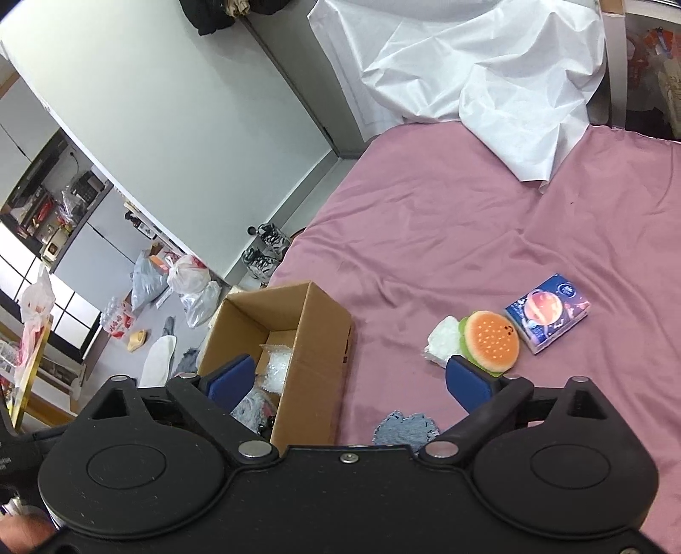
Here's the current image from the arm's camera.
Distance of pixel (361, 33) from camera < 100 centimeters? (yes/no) yes
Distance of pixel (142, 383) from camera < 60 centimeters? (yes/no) no
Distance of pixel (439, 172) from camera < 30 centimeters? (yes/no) no
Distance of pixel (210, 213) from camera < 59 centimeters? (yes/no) no
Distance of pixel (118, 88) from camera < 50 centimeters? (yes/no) no
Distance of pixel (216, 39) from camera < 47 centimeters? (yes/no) no
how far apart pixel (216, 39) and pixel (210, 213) around 83.9 centimeters
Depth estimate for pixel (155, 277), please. around 182.6 centimeters
